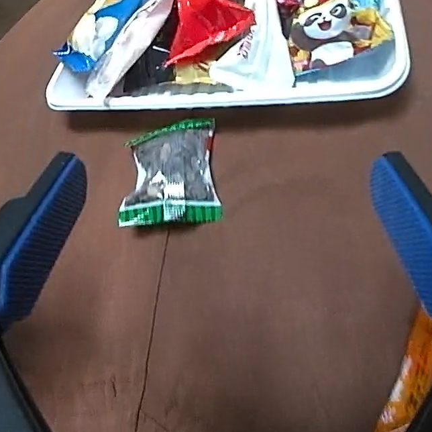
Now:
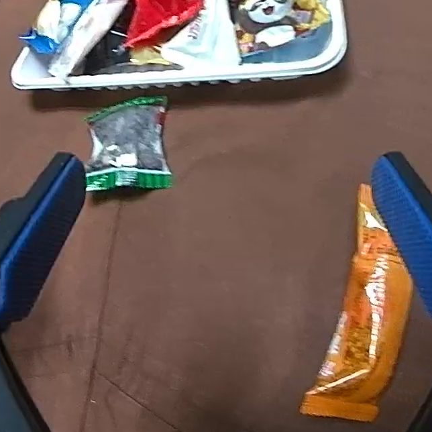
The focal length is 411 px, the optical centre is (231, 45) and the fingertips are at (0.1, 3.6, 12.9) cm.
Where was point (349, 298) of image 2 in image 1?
[414, 344]
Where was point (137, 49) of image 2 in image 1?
[182, 67]
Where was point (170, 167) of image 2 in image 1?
[221, 198]
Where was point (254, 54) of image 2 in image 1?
[309, 72]
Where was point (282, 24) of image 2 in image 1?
[339, 40]
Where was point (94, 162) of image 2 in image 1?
[138, 193]
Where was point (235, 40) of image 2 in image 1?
[288, 58]
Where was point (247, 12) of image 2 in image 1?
[302, 27]
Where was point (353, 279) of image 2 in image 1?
[420, 325]
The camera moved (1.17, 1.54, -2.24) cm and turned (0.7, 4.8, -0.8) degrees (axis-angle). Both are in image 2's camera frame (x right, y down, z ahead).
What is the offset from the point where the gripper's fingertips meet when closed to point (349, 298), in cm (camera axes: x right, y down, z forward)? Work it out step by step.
Same point in image 1: (414, 344)
Lens distortion: too large to triangulate
Depth by eye ≈ 16.0 cm
Right of the camera ≈ 5.5 cm
Down from the camera ≈ 11.9 cm
From the fingertips = (right, down, depth) - fingertips = (5.5, 11.9, 16.0) - (0.1, 3.6, 12.9) = (5.4, 8.3, 3.1) cm
Between the fingers? no
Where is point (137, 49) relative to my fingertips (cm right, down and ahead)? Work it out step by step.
Same point in image 1: (182, 67)
Lens distortion: small
Corrected for the turn = (182, 67) rotated by (-0.7, -4.8, 0.8) degrees = (146, 71)
Shift in y = 71 - 49 = 22 px
Pixels from centre = 71 - 45 = 26 px
Depth = (focal length * move down - pixels from centre * move ahead) / shift = (411 * 1.54 - 26 * (-2.24)) / 22 = (632.94 - (-58.24)) / 22 = 691.18 / 22 = 31.4 cm
Right of the camera ≈ -7.3 cm
Down from the camera ≈ 0.4 cm
From the fingertips = (right, down, depth) - fingertips = (-7.3, 0.4, 31.4) - (0.1, 3.6, 12.9) = (-7.4, -3.2, 18.5) cm
Between the fingers? no
